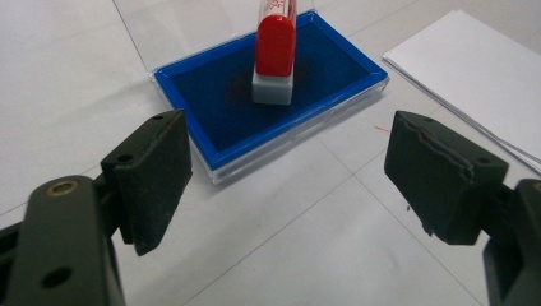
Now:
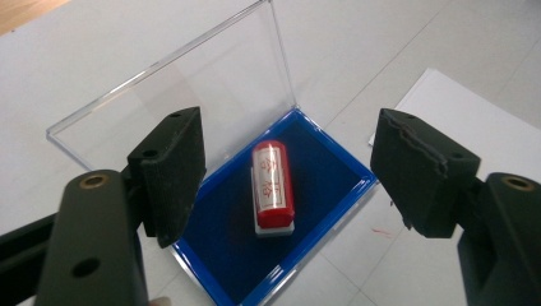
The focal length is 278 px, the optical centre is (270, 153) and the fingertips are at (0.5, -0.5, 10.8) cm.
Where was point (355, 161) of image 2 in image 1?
[366, 58]
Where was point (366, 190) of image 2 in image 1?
[374, 83]
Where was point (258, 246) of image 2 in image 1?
[252, 109]
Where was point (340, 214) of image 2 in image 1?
[342, 97]
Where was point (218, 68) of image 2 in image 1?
out of view
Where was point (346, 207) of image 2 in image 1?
[350, 92]
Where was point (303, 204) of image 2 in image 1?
[306, 84]
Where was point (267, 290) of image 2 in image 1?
[252, 145]
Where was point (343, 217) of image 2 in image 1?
[346, 101]
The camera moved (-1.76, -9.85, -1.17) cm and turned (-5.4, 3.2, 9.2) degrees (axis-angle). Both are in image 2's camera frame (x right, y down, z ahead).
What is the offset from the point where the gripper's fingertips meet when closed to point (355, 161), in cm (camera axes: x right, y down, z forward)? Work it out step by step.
Same point in image 1: (366, 58)
Lens distortion: small
Without the rotation = (366, 58) rotated by (5.4, -3.2, -9.2) degrees = (334, 16)
Disparity in y = 16 - 161 = -145 px
Pixels from centre = 16 - 153 = -137 px
Depth = (focal length * move down - pixels from centre * move ahead) / disparity = (278 * (-9.85) - (-137) * (-1.17)) / (-145) = (-2738.3 - 160.29) / (-145) = -2898.59 / (-145) = 20.0 cm
Right of the camera = (x - centre x) * depth / focal length = (355 - 270) * 20.0 / 278 = 6.1 cm
Down from the camera = (y - centre y) * depth / focal length = (161 - 153) * 20.0 / 278 = 0.6 cm
From the fingertips = (right, down, depth) - fingertips = (6.1, 0.6, 20.0) - (0.5, -0.5, 10.8) = (5.6, 1.1, 9.2) cm
Between the fingers? no
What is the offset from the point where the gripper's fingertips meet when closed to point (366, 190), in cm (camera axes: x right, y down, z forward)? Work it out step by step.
Same point in image 1: (374, 83)
Lens distortion: small
Without the rotation = (374, 83) rotated by (5.4, -3.2, -9.2) degrees = (345, 41)
Disparity in y = 41 - 190 = -149 px
Pixels from centre = 41 - 153 = -112 px
Depth = (focal length * move down - pixels from centre * move ahead) / disparity = (278 * (-9.85) - (-112) * (-1.17)) / (-149) = (-2738.3 - 131.04) / (-149) = -2869.34 / (-149) = 19.3 cm
Right of the camera = (x - centre x) * depth / focal length = (366 - 270) * 19.3 / 278 = 6.7 cm
Down from the camera = (y - centre y) * depth / focal length = (190 - 153) * 19.3 / 278 = 2.6 cm
From the fingertips = (right, down, depth) - fingertips = (6.7, 2.6, 19.3) - (0.5, -0.5, 10.8) = (6.2, 3.1, 8.5) cm
Between the fingers? no
